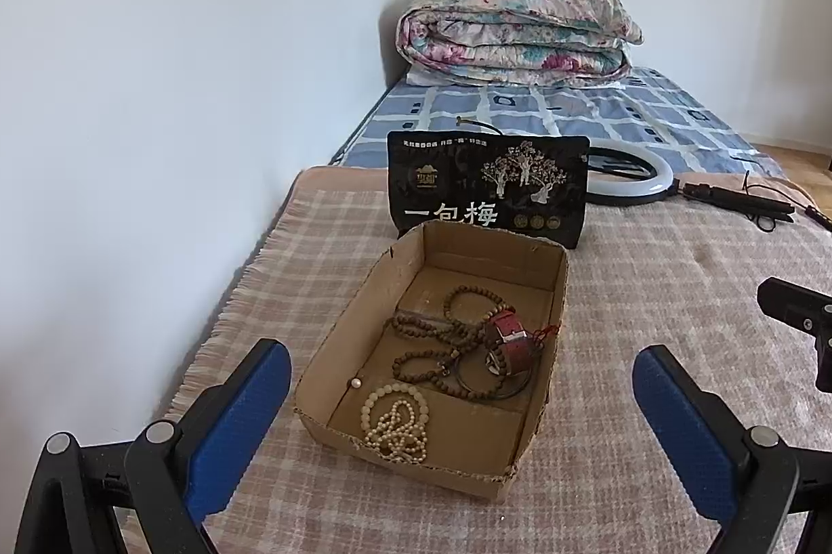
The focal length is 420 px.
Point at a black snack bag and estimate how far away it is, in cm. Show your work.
Location: (488, 196)
Edges: (388, 182), (588, 193)
Size in pixels = √((588 − 388)² + (193 − 182)²) = 200 px
True size ≈ 23.9 cm
Distance = focal length × true size ÷ size in pixels = 420 × 23.9 ÷ 200 = 50.2 cm
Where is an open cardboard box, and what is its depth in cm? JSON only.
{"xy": [328, 376], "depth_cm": 31.8}
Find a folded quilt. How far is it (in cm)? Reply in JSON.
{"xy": [514, 30], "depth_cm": 113.9}
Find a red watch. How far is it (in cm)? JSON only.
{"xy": [511, 338], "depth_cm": 32.8}
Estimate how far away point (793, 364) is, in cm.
32.8
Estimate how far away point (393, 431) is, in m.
0.299
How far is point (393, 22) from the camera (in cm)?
126.5
